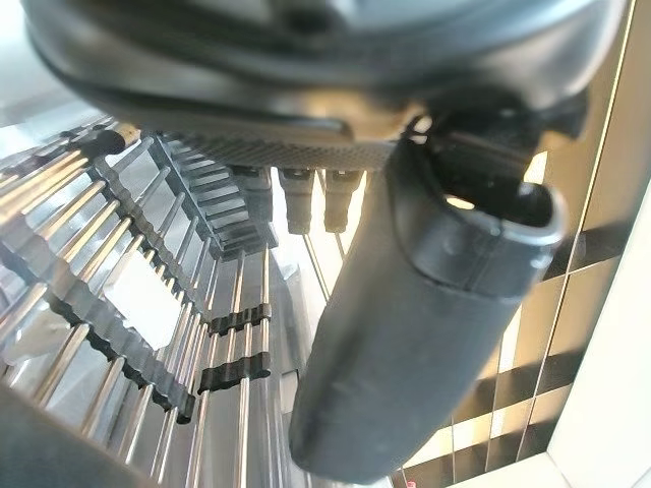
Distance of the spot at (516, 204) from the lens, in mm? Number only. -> 60
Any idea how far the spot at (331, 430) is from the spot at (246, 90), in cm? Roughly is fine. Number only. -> 8
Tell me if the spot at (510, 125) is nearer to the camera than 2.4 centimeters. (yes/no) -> No
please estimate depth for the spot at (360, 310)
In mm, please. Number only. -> 67
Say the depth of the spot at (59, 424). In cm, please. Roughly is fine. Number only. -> 9
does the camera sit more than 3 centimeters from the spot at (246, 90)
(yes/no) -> Yes
